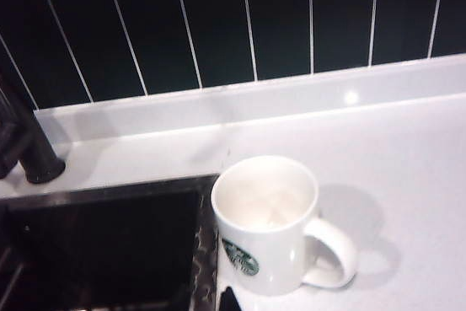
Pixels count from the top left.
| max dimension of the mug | 0.118 metres |
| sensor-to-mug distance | 0.350 metres |
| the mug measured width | 0.084 metres |
